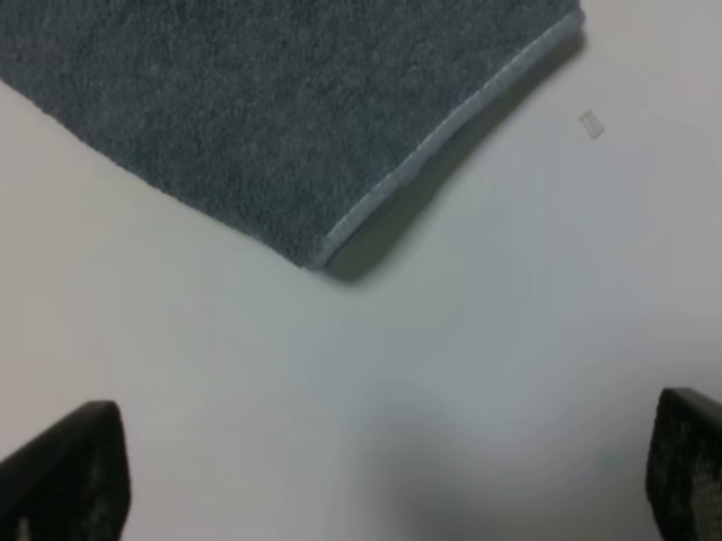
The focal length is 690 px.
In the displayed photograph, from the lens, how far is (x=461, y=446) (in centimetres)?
26.9

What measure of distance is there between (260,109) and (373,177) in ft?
0.15

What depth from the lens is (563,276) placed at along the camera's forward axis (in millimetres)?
249

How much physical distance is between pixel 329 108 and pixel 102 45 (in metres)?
0.08

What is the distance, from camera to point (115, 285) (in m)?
0.26

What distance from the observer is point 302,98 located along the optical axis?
23.1 cm

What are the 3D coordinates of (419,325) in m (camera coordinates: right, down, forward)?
(0.021, 0.020, 0.256)

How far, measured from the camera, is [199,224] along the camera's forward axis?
0.824ft

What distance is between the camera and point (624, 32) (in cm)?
22.8

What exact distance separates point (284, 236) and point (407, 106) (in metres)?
0.06

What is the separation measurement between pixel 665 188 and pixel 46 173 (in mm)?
218

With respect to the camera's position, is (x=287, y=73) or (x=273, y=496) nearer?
(x=287, y=73)

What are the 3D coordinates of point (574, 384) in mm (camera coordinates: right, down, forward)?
(79, 43, 260)

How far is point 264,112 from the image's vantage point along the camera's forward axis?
9.13 inches

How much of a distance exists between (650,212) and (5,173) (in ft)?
0.75

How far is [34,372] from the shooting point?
269 mm

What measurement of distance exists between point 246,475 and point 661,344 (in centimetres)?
16.7

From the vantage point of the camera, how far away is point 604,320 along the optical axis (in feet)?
0.83

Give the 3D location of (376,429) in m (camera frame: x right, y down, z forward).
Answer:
(0.005, 0.062, 0.268)
